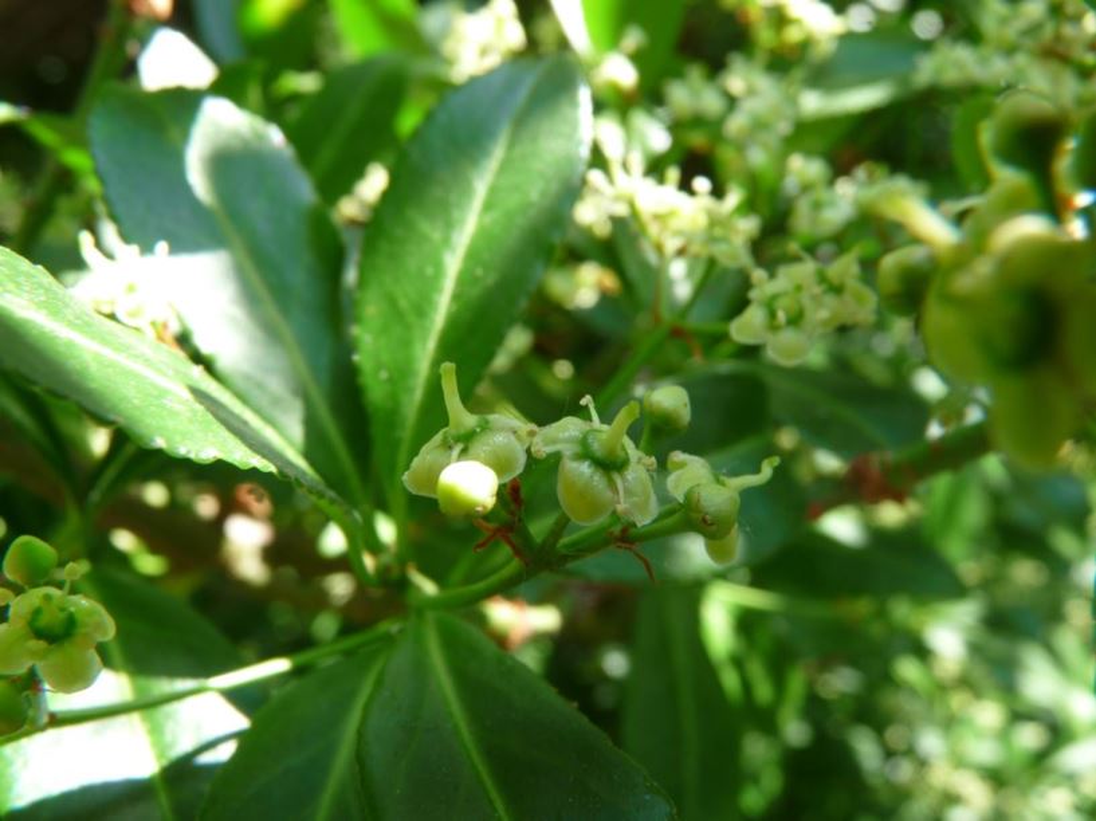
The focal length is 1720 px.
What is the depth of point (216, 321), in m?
0.15
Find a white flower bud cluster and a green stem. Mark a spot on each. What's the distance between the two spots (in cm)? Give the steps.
White flower bud cluster: at (666, 209), depth: about 16.7 cm
Green stem: at (651, 345), depth: about 15.9 cm
Difference across the image: about 1.4 cm
Depth difference = 16.7 - 15.9 = 0.8 cm
Total distance = sqrt(difference across the image^2 + depth difference^2) = sqrt(1.4^2 + 0.8^2) = 1.6 cm
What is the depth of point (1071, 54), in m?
0.18
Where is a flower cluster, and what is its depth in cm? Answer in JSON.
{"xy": [584, 470], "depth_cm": 12.3}
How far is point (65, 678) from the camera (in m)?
0.13
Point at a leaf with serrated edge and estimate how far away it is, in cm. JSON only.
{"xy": [463, 243], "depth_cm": 15.6}
